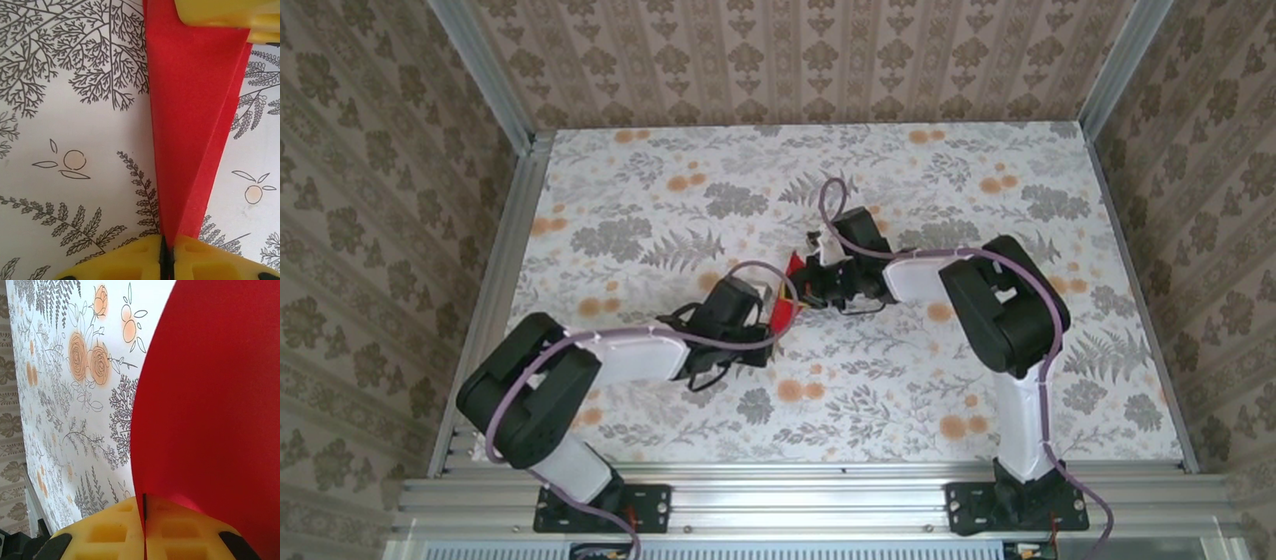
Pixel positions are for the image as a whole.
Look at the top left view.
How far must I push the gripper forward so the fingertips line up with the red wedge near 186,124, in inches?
0.4 in.

